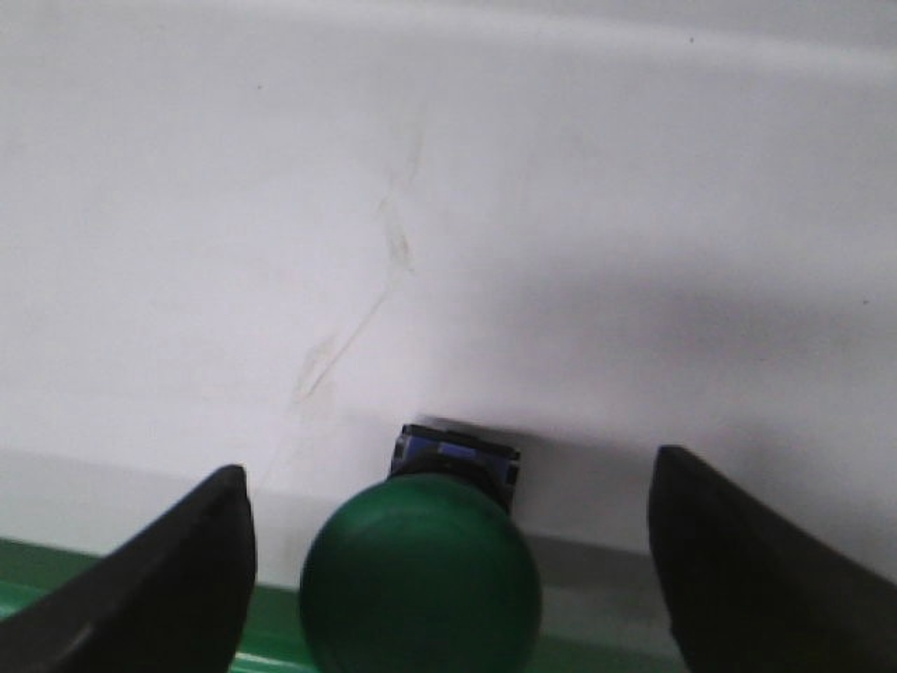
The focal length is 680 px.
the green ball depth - 4 in.
